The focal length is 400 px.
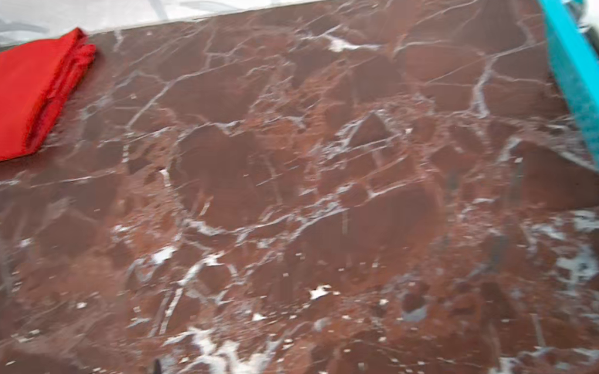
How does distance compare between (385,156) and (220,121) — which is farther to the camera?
(220,121)

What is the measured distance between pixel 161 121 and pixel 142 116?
0.115 ft

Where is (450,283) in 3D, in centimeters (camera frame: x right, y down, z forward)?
(11.1, 6.6, 27.9)

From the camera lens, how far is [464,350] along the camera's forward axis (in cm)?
25.4

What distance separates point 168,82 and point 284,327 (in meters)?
0.37

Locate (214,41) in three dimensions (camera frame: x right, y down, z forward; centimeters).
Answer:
(-11.5, -19.1, 57.0)

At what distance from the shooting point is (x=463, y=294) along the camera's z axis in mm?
272

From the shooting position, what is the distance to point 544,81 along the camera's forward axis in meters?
0.34

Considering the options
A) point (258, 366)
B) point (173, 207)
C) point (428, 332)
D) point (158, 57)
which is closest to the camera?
point (428, 332)

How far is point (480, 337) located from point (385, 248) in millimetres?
92

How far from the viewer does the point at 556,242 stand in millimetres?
267

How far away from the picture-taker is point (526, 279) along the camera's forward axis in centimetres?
26.2

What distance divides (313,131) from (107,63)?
388 mm

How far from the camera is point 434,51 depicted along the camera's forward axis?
0.42 meters

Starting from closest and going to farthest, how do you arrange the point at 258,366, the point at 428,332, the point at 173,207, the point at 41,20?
the point at 428,332 → the point at 258,366 → the point at 173,207 → the point at 41,20

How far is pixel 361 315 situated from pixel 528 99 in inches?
9.49

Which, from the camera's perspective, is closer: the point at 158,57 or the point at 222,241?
the point at 222,241

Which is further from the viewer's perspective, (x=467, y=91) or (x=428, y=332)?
(x=467, y=91)

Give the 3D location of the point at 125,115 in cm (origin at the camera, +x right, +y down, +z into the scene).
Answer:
(-21.5, -8.6, 53.6)

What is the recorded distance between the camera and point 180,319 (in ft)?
1.12

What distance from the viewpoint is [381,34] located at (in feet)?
1.51

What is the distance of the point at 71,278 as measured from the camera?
0.41 meters

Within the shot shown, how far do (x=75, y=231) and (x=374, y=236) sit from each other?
30.9cm
